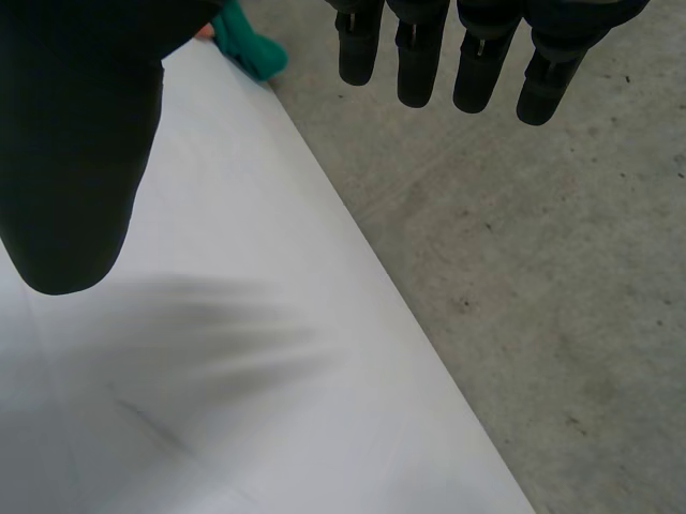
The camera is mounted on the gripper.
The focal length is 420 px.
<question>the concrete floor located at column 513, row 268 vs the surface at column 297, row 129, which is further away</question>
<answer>surface at column 297, row 129</answer>
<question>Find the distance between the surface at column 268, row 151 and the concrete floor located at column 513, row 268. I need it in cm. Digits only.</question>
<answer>37.7</answer>
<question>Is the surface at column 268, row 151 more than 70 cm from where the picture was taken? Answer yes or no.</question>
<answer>no</answer>
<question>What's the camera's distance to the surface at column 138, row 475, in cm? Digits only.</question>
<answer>16.1</answer>
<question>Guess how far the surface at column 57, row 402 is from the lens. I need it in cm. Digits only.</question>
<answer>15.3</answer>
